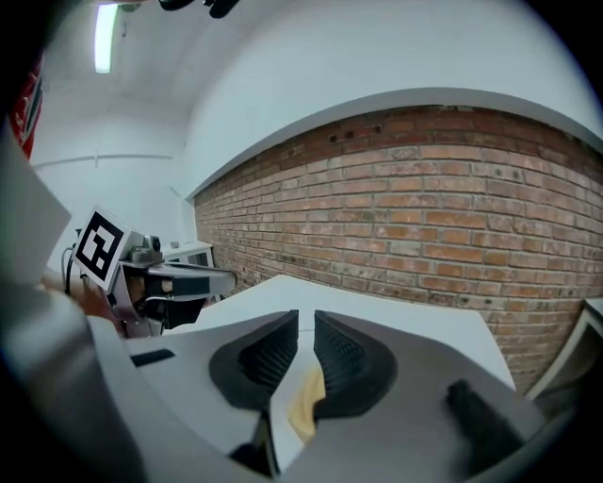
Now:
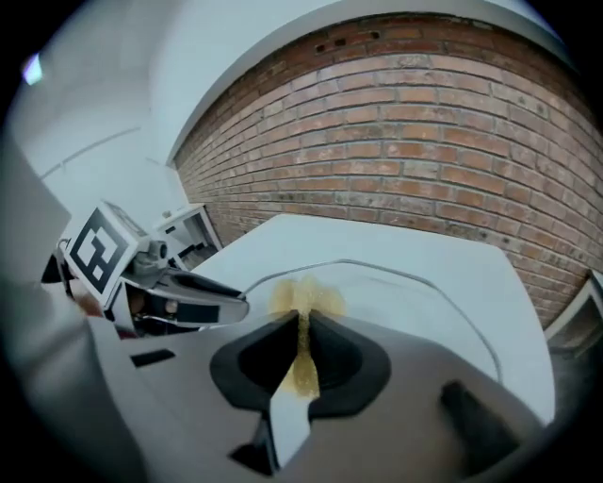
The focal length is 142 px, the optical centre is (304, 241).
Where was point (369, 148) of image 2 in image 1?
[362, 229]
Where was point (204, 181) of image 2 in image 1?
[218, 226]
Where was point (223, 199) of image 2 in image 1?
[231, 247]
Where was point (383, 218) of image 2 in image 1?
[372, 288]
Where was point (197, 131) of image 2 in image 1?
[222, 182]
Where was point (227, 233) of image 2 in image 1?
hidden
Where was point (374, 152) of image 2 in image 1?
[366, 232]
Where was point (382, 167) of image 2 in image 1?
[372, 245]
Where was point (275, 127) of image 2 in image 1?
[288, 200]
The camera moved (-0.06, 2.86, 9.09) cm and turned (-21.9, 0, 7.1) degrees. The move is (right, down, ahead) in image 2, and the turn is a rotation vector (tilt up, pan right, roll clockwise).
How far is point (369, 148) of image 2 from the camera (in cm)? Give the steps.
In image 1: (362, 229)
Lens distortion: too large to triangulate
Estimated depth ≈ 40.2 cm
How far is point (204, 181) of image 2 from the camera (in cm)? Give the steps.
In image 1: (218, 226)
Lens distortion: too large to triangulate
Estimated depth ≈ 116.2 cm
